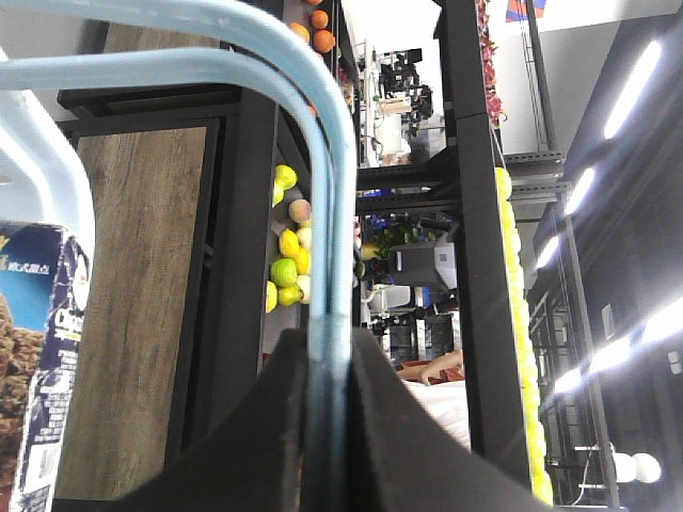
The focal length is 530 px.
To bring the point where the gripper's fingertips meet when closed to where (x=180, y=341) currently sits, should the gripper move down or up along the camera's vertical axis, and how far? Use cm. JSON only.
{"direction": "down", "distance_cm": 22.8}

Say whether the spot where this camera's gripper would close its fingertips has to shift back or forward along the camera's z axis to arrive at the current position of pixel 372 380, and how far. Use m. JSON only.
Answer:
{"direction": "back", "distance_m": 0.027}

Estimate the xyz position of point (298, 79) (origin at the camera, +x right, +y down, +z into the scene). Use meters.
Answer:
(-0.007, -0.034, 0.118)

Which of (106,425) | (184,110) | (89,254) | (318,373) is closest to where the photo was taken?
(318,373)

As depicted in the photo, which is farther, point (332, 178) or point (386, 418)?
point (332, 178)

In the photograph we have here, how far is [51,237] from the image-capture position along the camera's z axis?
220 millimetres

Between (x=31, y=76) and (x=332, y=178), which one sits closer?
(x=332, y=178)

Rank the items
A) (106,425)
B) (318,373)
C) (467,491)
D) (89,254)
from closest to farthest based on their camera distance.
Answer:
(467,491) < (318,373) < (89,254) < (106,425)

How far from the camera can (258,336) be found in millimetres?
1178

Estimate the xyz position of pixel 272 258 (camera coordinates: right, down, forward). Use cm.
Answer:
(-15.9, 7.4, 149.8)

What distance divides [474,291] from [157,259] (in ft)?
2.782

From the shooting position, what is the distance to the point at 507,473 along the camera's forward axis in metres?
1.266

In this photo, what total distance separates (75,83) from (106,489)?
123.3 cm

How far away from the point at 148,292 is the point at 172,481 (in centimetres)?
132.8

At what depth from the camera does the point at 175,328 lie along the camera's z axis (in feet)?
4.158

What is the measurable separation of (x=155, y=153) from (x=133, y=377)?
60.8 cm

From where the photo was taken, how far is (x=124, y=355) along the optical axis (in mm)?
1262

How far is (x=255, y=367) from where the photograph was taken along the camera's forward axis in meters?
1.152

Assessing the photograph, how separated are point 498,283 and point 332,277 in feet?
4.634

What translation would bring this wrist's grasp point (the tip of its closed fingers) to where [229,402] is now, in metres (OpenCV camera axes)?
(-0.214, 0.339, 1.029)

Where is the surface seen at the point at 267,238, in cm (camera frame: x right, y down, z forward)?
(-14.9, 1.4, 128.0)

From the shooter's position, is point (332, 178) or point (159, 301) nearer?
point (332, 178)

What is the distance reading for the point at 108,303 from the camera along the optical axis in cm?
132.1

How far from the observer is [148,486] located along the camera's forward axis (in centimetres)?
6.2

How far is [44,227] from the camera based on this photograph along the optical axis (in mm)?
220

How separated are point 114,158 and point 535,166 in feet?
4.820

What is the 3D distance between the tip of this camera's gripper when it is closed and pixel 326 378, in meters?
0.022
